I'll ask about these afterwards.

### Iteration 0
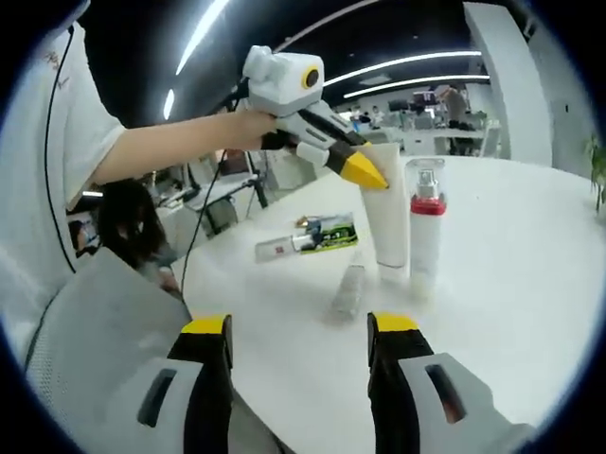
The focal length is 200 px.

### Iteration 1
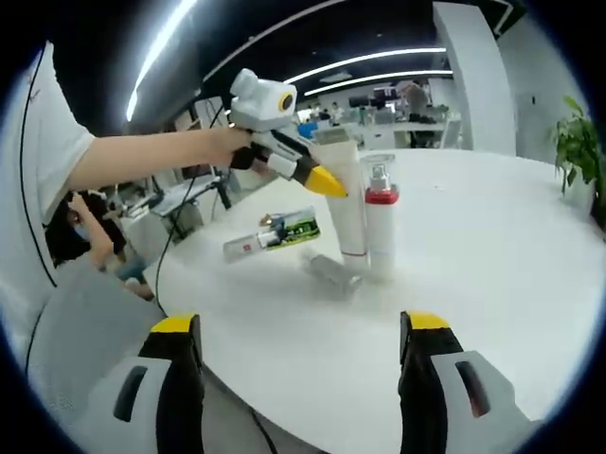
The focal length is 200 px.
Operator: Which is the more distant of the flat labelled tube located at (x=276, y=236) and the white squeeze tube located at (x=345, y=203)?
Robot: flat labelled tube
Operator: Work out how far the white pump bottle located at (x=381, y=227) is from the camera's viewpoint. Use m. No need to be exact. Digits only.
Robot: 0.22
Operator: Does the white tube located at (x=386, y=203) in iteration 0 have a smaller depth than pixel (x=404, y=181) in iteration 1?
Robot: yes
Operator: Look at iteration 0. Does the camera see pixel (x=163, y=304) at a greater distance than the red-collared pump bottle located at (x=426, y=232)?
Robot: yes
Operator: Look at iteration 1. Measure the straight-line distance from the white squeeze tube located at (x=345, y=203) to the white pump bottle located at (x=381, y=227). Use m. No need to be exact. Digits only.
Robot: 0.05
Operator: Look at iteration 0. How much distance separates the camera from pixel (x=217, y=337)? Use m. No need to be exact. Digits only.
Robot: 0.08
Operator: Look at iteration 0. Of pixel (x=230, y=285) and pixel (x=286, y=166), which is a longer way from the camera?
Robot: pixel (x=286, y=166)
